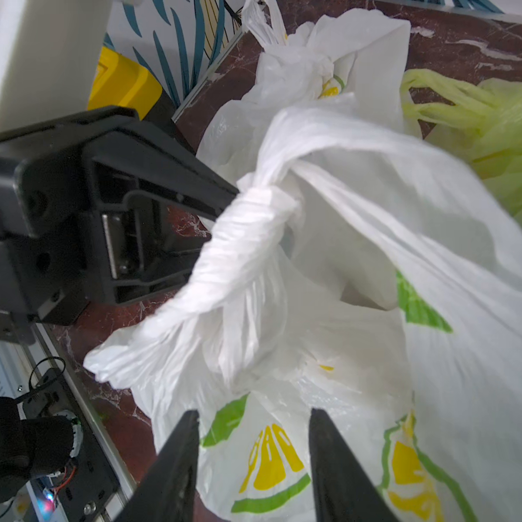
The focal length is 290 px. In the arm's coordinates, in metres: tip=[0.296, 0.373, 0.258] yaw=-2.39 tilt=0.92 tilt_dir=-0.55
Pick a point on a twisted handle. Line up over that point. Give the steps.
Twisted handle: pixel (248, 235)
Where the gripper would land: (329, 403)
Offset right in the image ≈ 0.007 m (measured in the arm's xy plane; from this camera angle, the point appears left of the landing spot)
Offset up in the image ≈ 0.051 m
Image right, in the arm's axes = (cos(yaw), sin(yaw)) = (cos(-2.39), sin(-2.39)) = (-0.731, -0.683)
Image up, in the arm's axes = (-sin(yaw), cos(yaw)) = (0.683, -0.731)
Move = offset right * image right + offset up * image up = 0.007 * (-0.731, -0.683) + 0.051 * (0.683, -0.731) = (0.030, -0.042) m
Goal = tip + move = (0.296, 0.373) + (0.030, -0.042) = (0.326, 0.331) m
Length of the move = sqrt(0.030^2 + (-0.042)^2) = 0.052 m
Already lined up (within 0.02 m)? 0.052 >= 0.02, so no
